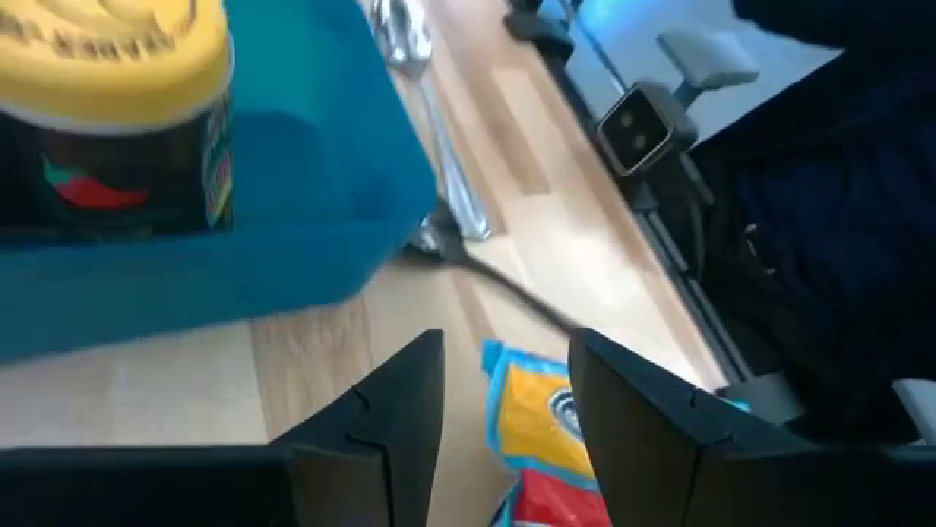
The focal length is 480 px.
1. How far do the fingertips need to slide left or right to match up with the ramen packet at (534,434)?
1.0 cm to the right
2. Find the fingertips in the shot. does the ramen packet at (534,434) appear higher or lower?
lower
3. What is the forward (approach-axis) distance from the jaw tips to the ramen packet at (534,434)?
2.8 cm
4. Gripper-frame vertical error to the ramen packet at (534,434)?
4.7 cm down
